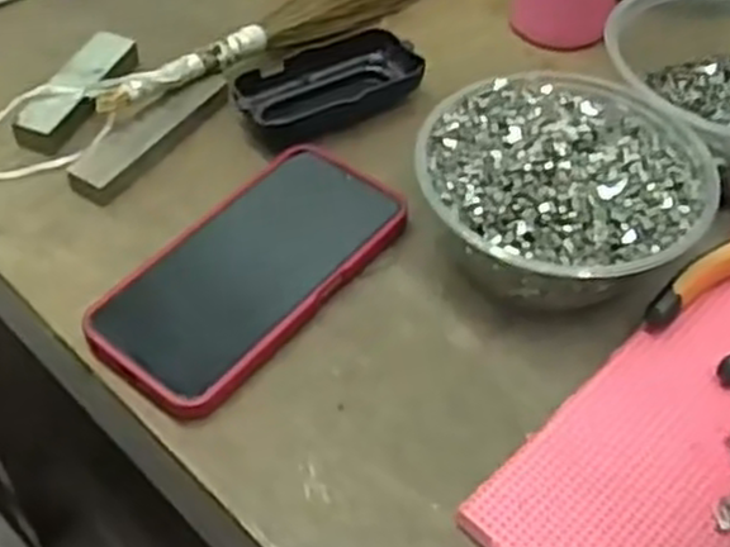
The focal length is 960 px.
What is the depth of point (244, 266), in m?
0.468
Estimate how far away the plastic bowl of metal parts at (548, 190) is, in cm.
46.8
